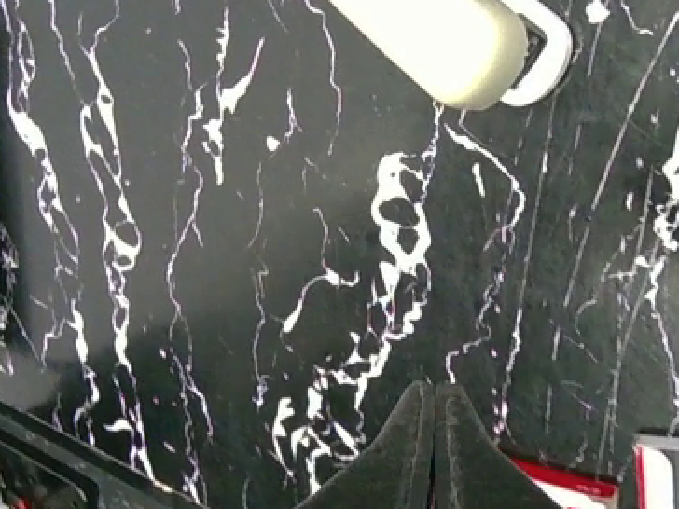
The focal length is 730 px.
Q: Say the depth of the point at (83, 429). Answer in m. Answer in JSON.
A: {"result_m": 0.435}
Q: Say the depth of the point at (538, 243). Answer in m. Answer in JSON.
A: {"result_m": 0.240}
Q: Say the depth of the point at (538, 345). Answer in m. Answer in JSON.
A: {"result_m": 0.249}
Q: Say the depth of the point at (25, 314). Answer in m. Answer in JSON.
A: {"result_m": 0.439}
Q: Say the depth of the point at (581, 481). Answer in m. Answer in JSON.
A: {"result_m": 0.245}
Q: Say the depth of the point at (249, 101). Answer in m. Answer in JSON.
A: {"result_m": 0.302}
